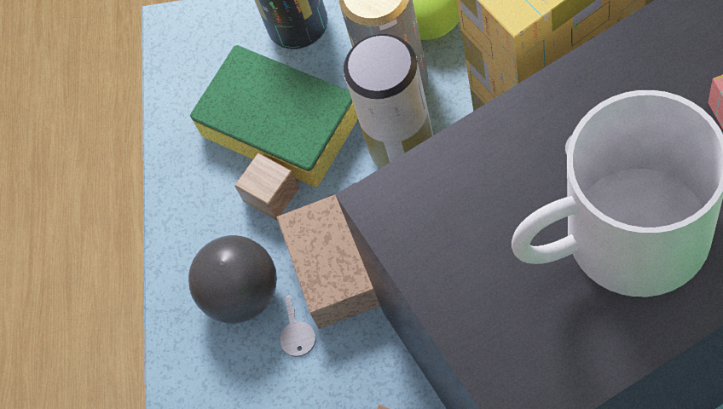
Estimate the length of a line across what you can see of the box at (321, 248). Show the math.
Actual size ≈ 9.0 cm
Endpoints: (305, 206), (348, 317)
Apparent size = sqrt((348 - 305)^2 + (317 - 206)^2) = 119 px
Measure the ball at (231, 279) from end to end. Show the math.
Actual size ≈ 6.5 cm
Endpoints: (201, 310), (263, 248)
Apparent size = sqrt((263 - 201)^2 + (310 - 248)^2) = 88 px
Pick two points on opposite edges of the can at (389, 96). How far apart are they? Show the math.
Actual size ≈ 5.1 cm
Endpoints: (354, 108), (422, 86)
Apparent size = sqrt((422 - 354)^2 + (108 - 86)^2) = 71 px
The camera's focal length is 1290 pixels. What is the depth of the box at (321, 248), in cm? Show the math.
Distance from the camera = focal length * actual size / apparent size = 1290 * 9.0 / 119 = 97.6 cm
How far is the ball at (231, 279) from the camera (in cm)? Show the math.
Distance from the camera = focal length * actual size / apparent size = 1290 * 6.5 / 88 = 95.3 cm
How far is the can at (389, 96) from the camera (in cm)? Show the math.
Distance from the camera = focal length * actual size / apparent size = 1290 * 5.1 / 71 = 92.7 cm
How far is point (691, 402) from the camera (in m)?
0.847
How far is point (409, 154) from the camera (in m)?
0.792
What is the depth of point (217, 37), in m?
1.108
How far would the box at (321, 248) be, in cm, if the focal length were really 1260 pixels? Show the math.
Distance from the camera = focal length * actual size / apparent size = 1260 * 9.0 / 119 = 95.3 cm
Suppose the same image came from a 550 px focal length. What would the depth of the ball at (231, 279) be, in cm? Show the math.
Distance from the camera = focal length * actual size / apparent size = 550 * 6.5 / 88 = 40.6 cm
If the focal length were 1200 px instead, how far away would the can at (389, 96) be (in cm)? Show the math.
Distance from the camera = focal length * actual size / apparent size = 1200 * 5.1 / 71 = 86.2 cm
